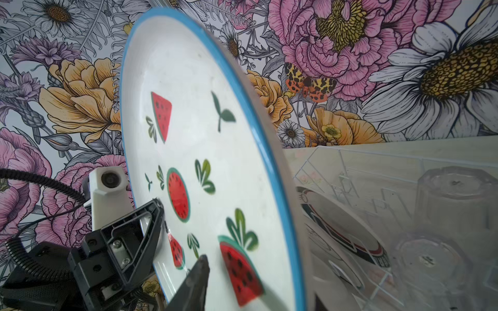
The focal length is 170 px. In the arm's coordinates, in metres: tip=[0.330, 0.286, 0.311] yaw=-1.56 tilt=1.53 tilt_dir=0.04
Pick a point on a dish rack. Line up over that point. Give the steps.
Dish rack: at (369, 179)
Spot straight below the gripper: (241, 264)
Offset right in the picture ≈ 0.157 m
Offset up in the picture ≈ 0.291 m
Picture right, in the arm's axes = (cos(yaw), sin(yaw)) = (cos(-1.56), sin(-1.56)) = (0.011, -1.000)
Picture up, in the arm's axes = (-sin(yaw), cos(yaw)) = (1.000, 0.011)
Move = offset right * picture right + offset up * picture up = 0.157 * (0.011, -1.000) + 0.291 * (1.000, 0.011) = (0.293, -0.154) m
New position = tip + move = (0.330, 0.286) + (0.293, -0.154) = (0.623, 0.132) m
Length of the move = sqrt(0.293^2 + (-0.154)^2) = 0.331 m
Lined up already (within 0.02 m)? 0.331 >= 0.02, so no
